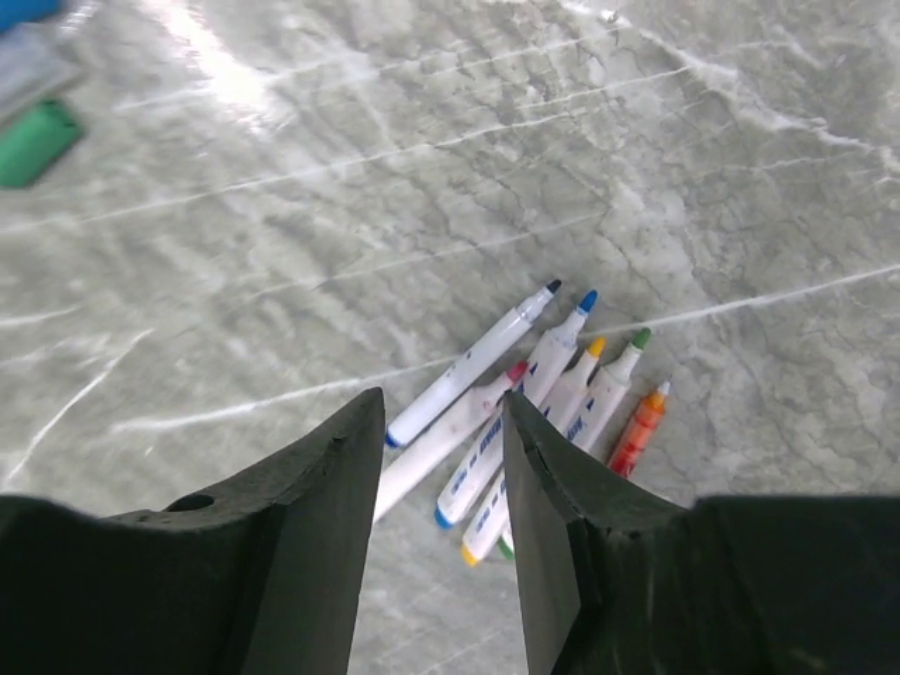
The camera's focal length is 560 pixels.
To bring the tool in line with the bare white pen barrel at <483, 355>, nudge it right.
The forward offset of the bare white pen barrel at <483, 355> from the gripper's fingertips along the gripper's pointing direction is 36 millimeters.
